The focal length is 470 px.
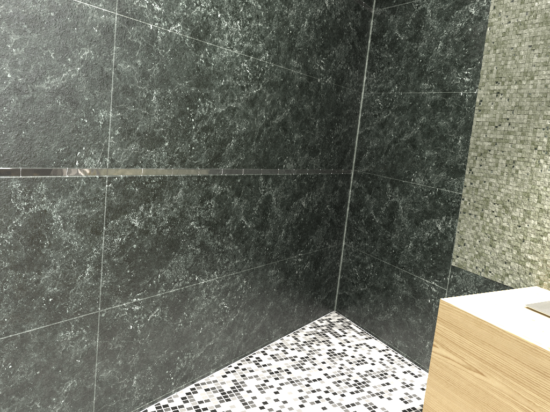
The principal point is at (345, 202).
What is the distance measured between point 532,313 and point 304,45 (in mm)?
1822

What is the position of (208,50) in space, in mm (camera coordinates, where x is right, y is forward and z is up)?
(-595, 2035, 661)

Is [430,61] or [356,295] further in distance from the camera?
[356,295]

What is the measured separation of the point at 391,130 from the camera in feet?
10.1

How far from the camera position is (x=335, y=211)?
329 cm

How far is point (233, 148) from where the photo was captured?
2.28 m

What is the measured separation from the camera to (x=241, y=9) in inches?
85.4

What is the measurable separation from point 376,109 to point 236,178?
1.26m

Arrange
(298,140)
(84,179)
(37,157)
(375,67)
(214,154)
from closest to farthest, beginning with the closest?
(37,157)
(84,179)
(214,154)
(298,140)
(375,67)

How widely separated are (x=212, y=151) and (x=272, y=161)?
458 mm

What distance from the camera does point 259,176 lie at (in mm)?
2490

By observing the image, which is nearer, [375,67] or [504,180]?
[504,180]

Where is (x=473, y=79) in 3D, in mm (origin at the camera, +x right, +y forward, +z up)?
(690, 2525, 665)

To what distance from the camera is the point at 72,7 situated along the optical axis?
59.6 inches

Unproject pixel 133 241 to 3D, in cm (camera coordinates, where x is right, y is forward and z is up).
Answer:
(-85, 187, -16)

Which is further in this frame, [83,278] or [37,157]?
[83,278]

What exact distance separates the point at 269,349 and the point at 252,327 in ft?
0.73

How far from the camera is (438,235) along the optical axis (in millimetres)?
2705

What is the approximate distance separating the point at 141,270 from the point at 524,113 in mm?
1872

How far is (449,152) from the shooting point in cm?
265

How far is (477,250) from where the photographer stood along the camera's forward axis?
2469 mm

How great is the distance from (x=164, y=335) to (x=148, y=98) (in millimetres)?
1040

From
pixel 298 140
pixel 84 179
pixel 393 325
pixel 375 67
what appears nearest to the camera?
pixel 84 179
